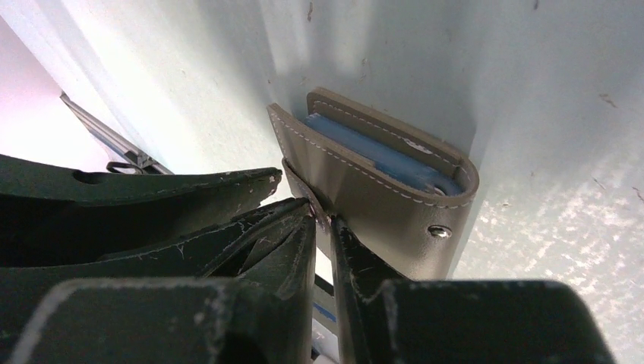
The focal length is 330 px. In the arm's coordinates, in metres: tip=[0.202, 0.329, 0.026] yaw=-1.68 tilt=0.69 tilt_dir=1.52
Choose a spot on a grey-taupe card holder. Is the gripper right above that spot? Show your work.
Grey-taupe card holder: at (379, 174)
Spot straight below the gripper: (344, 199)
Error right in the picture ≈ 0.023 m
Error up in the picture ≈ 0.054 m
Picture right, in the arm's axes = (cos(yaw), sin(yaw)) = (cos(-1.68), sin(-1.68)) = (-0.109, -0.994)
Picture up, in the arm's axes = (-sin(yaw), cos(yaw)) = (0.994, -0.109)
Move = error right × picture right + error up × picture up = 0.023 × (-0.109, -0.994) + 0.054 × (0.994, -0.109) = (0.051, -0.029) m
Goal = tip + move = (0.202, 0.329) + (0.051, -0.029) = (0.253, 0.300) m
Length of the move = √(0.051² + (-0.029)²) = 0.059 m
Lined up (within 0.02 m)? 0.059 ≥ 0.02, so no
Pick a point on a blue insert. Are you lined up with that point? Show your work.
Blue insert: at (399, 166)
Spot straight below the gripper: (344, 199)
Error right in the picture ≈ 0.025 m
Error up in the picture ≈ 0.052 m
Picture right, in the arm's axes = (cos(yaw), sin(yaw)) = (cos(-1.68), sin(-1.68)) = (-0.109, -0.994)
Picture up, in the arm's axes = (-sin(yaw), cos(yaw)) = (0.994, -0.109)
Move = error right × picture right + error up × picture up = 0.025 × (-0.109, -0.994) + 0.052 × (0.994, -0.109) = (0.049, -0.031) m
Goal = tip + move = (0.202, 0.329) + (0.049, -0.031) = (0.251, 0.298) m
Length of the move = √(0.049² + (-0.031)²) = 0.058 m
Lined up (within 0.02 m)? 0.058 ≥ 0.02, so no
